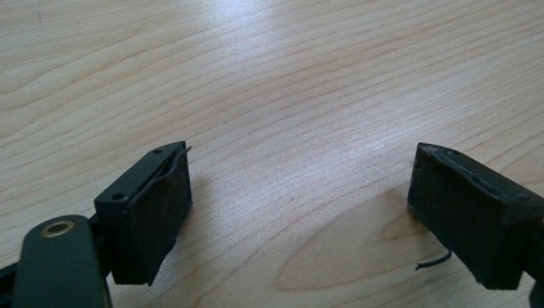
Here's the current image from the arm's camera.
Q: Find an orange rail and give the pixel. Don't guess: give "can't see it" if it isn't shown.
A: can't see it
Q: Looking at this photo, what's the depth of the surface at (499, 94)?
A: Approximately 13.2 cm.
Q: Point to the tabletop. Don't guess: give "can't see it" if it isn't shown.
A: (270, 84)
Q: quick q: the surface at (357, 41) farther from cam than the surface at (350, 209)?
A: yes
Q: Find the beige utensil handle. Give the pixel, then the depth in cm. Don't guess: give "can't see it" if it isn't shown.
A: can't see it
